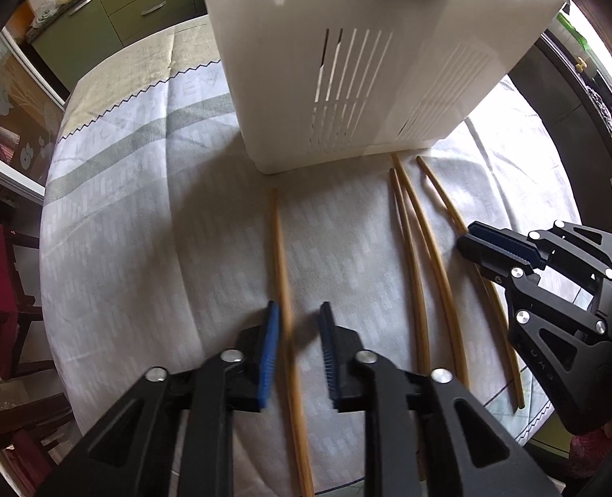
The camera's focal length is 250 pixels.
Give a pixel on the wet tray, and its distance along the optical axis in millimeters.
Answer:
No wet tray in view.
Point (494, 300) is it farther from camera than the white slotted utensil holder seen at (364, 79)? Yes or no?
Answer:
Yes.
